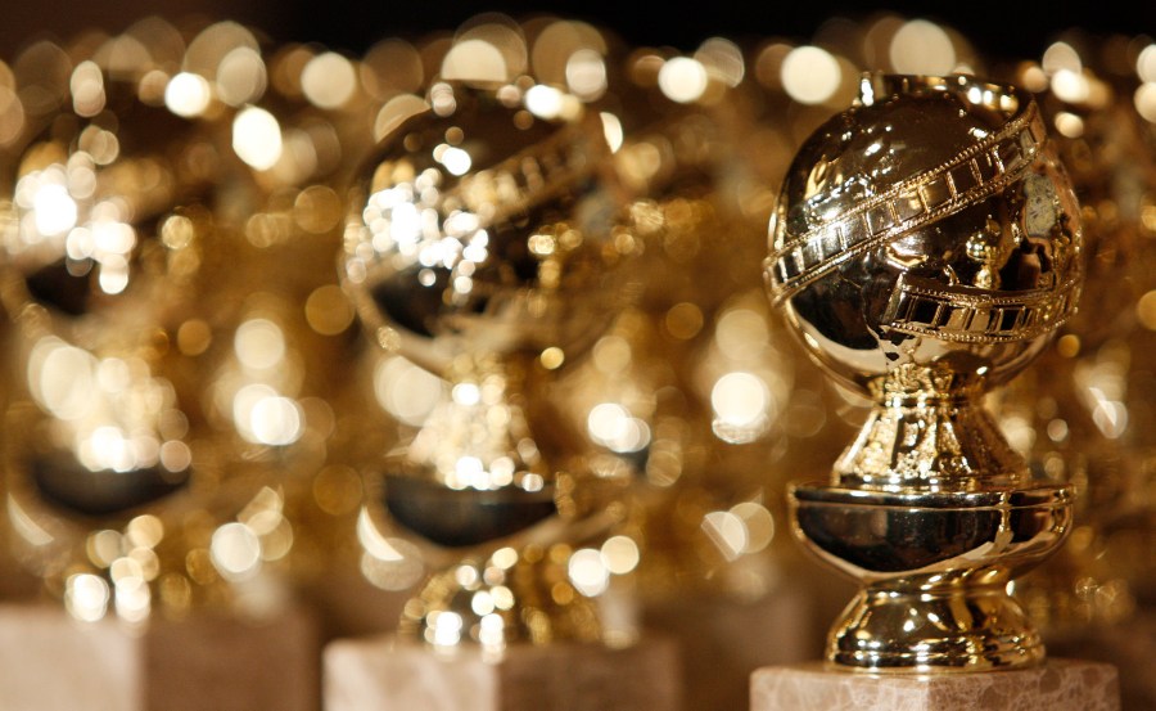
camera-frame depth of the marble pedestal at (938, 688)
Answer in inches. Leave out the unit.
27.0
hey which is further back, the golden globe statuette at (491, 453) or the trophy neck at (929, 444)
golden globe statuette
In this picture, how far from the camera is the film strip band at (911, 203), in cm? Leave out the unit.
68.3
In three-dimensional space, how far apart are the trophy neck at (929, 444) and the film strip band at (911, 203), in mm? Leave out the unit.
73
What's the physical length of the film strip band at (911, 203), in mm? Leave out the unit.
85
